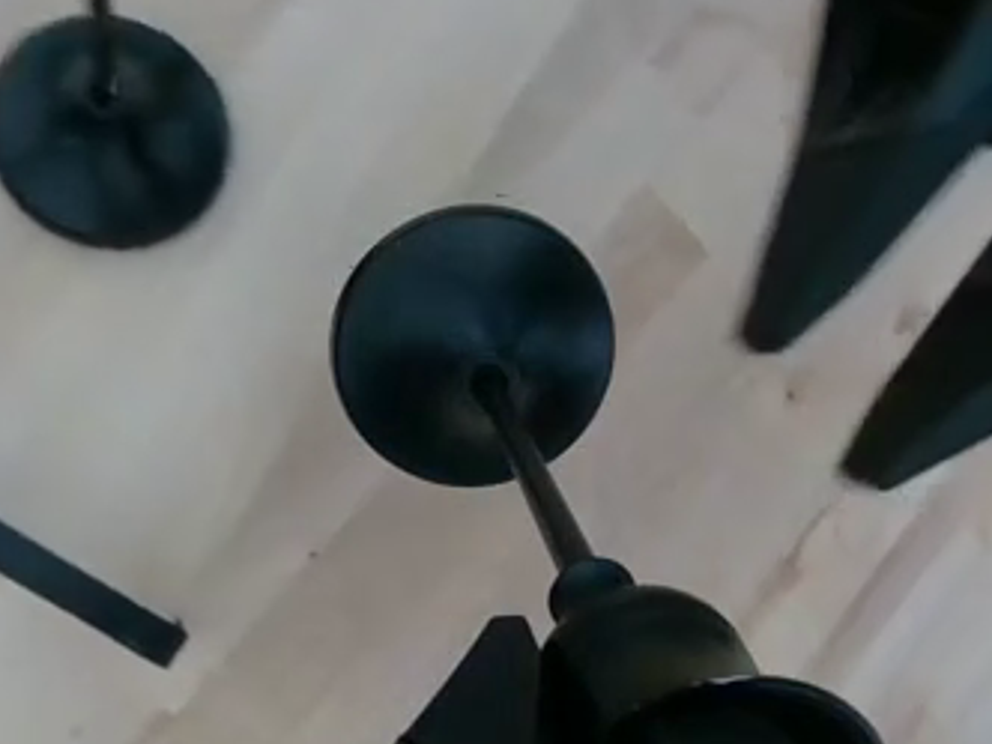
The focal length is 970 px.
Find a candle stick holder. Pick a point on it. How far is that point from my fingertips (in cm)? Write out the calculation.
Where the fingertips would meet: pixel (545, 650), depth ≈ 11.0 cm
Candle stick holder: pixel (106, 118), depth ≈ 26.7 cm
Ahead = object depth - fingertip depth = 26.7 - 11.0 = 15.7 cm
Right of the fingertips ≈ -10.7 cm
Down from the fingertips ≈ -12.0 cm
Straight-line distance = √(ahead² + right² + down²) = √(15.7² + (-10.7)² + (-12.0)²) = 22.5 cm
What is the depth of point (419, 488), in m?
0.458
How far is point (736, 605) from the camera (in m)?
0.503
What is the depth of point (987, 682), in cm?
54.8
